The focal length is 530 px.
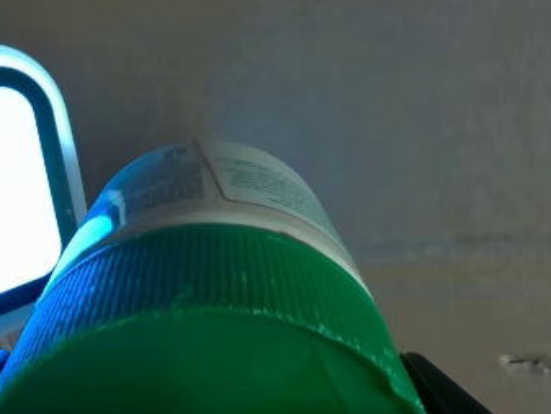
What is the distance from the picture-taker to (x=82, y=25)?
22.1 cm

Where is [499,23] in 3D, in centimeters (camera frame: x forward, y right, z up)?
(17.4, 7.1, 5.8)

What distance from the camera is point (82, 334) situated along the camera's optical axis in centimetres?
6.4

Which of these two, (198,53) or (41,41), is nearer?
(198,53)

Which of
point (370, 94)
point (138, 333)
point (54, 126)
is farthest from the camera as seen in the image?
point (370, 94)

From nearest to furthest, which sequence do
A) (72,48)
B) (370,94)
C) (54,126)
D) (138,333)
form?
(138,333)
(54,126)
(370,94)
(72,48)

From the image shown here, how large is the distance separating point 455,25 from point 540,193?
0.062m

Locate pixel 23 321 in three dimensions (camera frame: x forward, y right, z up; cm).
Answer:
(15.8, -7.8, -3.6)

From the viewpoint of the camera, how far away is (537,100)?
17.6 cm

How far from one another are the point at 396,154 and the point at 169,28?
10.2cm

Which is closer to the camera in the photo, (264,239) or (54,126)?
(264,239)

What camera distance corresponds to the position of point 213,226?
0.081 m

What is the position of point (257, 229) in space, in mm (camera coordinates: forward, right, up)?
(83, -3, -3)

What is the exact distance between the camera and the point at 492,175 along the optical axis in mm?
186

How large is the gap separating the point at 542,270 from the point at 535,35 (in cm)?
7.7

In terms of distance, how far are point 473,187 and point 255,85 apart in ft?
0.283

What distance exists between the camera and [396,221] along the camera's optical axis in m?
0.200

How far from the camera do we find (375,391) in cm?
7.2

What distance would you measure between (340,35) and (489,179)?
7.1 cm

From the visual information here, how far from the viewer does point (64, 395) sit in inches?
2.61

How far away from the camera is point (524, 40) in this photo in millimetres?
173

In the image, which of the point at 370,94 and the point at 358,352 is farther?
the point at 370,94

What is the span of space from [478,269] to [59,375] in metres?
0.163
